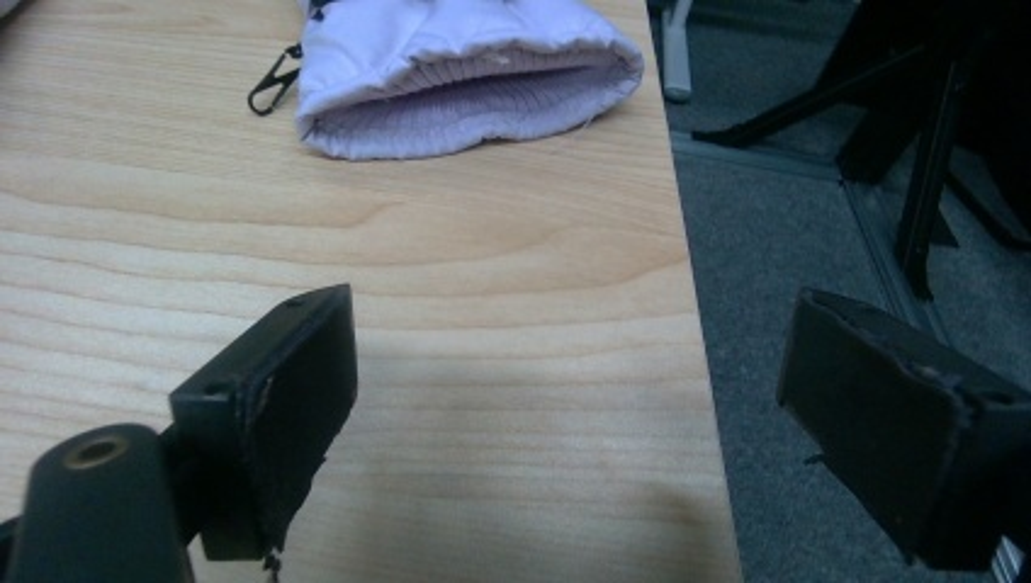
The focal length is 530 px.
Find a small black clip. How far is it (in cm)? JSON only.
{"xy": [258, 88], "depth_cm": 18.8}
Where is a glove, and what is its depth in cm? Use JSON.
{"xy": [434, 76], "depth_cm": 15.8}
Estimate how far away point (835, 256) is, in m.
1.08
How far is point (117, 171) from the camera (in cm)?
15.9
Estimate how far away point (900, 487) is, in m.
0.07
